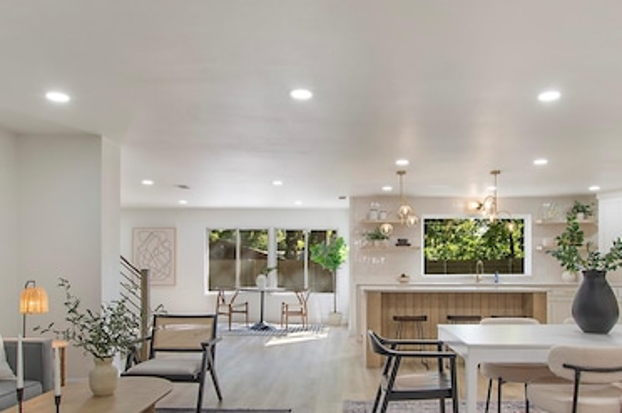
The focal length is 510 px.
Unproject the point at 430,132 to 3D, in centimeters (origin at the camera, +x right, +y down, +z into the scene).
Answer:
(112, -66, 470)

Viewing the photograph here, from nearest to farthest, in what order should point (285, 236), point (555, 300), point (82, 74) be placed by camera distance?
point (82, 74) → point (555, 300) → point (285, 236)

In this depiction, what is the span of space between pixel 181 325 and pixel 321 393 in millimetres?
1474

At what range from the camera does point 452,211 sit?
28.7ft

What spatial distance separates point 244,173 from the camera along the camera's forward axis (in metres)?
6.85

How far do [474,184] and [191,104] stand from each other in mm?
4766

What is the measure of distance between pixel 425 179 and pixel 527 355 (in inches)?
180

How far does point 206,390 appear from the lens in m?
4.94

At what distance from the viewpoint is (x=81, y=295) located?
4935 mm

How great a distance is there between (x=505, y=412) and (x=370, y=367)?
2.15 metres

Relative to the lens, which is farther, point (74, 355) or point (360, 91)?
point (74, 355)

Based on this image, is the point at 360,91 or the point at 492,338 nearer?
the point at 492,338

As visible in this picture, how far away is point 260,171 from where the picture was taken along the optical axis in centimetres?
671

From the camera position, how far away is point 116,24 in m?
2.79

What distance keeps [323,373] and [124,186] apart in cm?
459

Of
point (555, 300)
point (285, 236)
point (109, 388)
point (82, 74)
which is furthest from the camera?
point (285, 236)

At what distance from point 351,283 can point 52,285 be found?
5.17 m

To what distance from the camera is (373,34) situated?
2.80m

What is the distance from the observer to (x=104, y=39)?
298cm

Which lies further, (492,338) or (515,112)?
(515,112)

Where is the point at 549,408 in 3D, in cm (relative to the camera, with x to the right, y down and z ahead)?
(131, 111, 258)

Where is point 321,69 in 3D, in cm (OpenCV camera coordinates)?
(8, -85, 329)

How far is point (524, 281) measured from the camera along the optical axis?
847 centimetres
